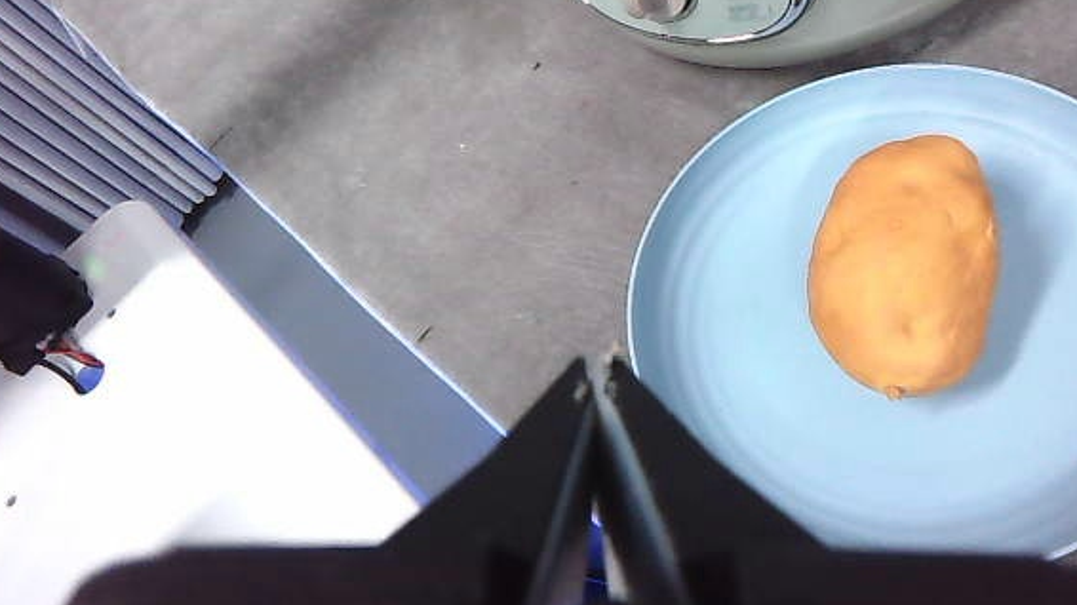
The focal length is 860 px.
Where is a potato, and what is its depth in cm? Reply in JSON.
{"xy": [900, 282], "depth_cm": 27.7}
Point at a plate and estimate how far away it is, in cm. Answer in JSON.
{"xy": [1032, 455], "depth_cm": 28.8}
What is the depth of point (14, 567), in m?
0.417
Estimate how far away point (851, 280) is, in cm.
28.6
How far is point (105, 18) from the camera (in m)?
0.652
